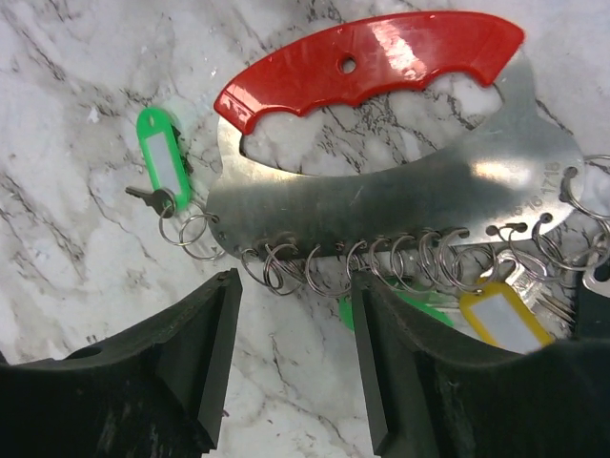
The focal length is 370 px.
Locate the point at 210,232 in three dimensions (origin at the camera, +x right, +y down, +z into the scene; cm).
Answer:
(-4.8, 0.0, 18.3)

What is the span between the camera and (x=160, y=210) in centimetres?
18.4

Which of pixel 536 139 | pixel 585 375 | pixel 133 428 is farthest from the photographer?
pixel 536 139

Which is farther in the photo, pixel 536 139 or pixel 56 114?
pixel 56 114

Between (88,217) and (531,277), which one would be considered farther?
(88,217)

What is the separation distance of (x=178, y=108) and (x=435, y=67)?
0.111m

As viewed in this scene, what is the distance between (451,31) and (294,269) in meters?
0.113

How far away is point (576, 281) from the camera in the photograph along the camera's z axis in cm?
14.1

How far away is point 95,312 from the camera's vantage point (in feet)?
0.720

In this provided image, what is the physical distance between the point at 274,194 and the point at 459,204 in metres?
0.077

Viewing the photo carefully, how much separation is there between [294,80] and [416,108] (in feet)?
0.159

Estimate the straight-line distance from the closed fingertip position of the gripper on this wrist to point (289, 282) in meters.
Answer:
0.028

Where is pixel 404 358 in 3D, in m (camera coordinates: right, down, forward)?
(0.018, 0.024, 0.069)

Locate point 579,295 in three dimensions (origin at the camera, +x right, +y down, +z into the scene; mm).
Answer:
(102, 24, 138)

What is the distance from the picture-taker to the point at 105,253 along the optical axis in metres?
0.205

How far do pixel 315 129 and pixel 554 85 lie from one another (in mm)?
87

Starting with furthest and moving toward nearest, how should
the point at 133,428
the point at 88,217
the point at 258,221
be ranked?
the point at 88,217
the point at 258,221
the point at 133,428

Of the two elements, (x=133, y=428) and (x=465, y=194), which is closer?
(x=133, y=428)

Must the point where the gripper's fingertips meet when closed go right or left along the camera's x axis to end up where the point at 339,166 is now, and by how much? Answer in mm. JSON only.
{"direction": "right", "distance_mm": 19}

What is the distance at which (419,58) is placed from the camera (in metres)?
0.133

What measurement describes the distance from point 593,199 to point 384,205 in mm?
74

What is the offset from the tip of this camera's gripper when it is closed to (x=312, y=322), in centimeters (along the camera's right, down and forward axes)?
(0.8, 2.4, 3.0)

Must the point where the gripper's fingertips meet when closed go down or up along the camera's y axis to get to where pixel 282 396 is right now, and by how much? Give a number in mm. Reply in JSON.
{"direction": "down", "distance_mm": 67}

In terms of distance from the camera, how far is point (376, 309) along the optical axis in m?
0.101

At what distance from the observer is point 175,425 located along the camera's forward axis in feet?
0.267

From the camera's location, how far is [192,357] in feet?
0.301

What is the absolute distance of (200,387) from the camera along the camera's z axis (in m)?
0.099
